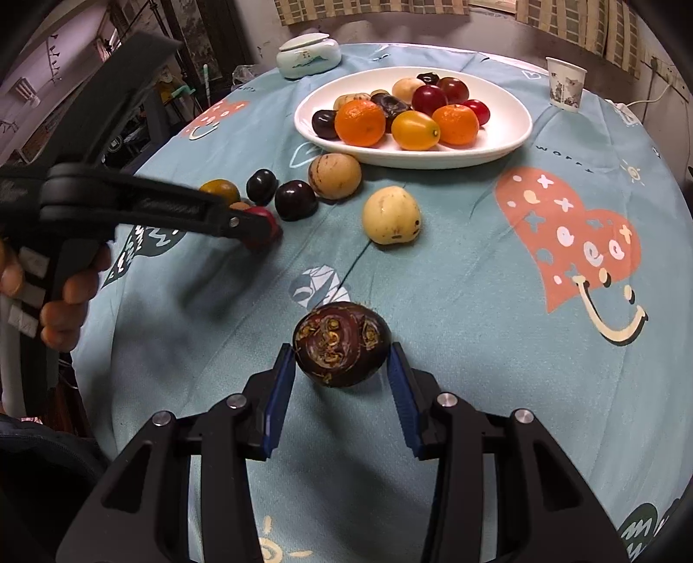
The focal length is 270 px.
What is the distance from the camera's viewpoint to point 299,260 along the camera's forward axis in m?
0.185

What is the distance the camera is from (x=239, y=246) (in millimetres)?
204

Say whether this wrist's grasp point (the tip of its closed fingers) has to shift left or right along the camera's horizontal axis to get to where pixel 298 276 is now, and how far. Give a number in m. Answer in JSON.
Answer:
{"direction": "left", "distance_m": 0.031}

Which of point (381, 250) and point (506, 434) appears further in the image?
point (381, 250)

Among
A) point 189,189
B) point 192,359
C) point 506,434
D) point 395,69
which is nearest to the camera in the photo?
point 506,434

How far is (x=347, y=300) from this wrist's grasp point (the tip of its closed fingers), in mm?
42

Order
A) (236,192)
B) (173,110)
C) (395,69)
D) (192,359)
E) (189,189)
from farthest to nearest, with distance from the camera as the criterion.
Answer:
(173,110) > (395,69) > (236,192) > (192,359) > (189,189)

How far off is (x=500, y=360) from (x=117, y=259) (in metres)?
0.410

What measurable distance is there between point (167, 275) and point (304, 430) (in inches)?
7.26

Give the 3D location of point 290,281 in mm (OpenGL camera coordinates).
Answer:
(-35, 1, -178)

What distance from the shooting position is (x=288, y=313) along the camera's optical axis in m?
0.166

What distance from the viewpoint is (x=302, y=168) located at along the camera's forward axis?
240 mm

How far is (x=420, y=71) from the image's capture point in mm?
278

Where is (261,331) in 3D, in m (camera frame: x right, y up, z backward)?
(-0.052, -0.031, -0.162)

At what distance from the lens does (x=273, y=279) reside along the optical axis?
18.1 cm

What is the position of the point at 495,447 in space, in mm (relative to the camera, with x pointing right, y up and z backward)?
(47, -51, -61)

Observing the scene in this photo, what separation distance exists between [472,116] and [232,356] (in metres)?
0.268

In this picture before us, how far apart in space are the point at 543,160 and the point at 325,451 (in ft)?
0.989

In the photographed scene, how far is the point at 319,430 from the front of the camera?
126mm

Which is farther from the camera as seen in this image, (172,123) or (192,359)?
(172,123)

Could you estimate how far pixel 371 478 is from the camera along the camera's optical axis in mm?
108

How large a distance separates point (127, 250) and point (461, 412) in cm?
36.6

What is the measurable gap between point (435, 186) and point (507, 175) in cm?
7.3

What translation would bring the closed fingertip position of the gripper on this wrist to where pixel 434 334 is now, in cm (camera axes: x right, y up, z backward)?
(5.0, 0.8, -1.1)

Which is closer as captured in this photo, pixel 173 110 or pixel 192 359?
pixel 192 359

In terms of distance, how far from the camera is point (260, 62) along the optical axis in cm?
116.0

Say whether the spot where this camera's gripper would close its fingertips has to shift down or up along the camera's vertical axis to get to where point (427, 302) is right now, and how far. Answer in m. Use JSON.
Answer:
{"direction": "up", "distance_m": 0.025}
